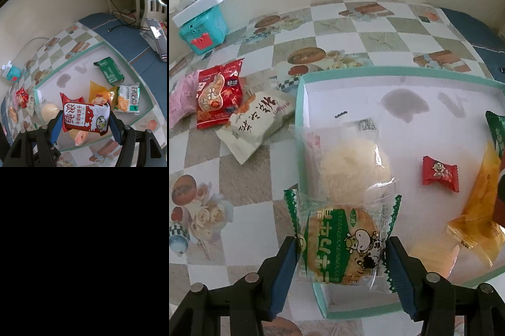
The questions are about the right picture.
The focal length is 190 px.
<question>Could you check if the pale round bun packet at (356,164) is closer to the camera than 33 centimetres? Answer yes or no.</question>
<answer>yes</answer>
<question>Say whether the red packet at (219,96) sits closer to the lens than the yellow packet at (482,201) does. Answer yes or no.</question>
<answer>no</answer>
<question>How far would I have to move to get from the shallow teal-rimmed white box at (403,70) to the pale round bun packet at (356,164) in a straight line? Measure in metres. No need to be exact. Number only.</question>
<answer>0.13</answer>
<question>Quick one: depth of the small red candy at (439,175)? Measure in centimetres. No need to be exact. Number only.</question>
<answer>16</answer>
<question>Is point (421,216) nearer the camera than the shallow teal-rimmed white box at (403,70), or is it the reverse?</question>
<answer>point (421,216)</answer>
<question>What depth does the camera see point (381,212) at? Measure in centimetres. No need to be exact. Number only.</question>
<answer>10</answer>
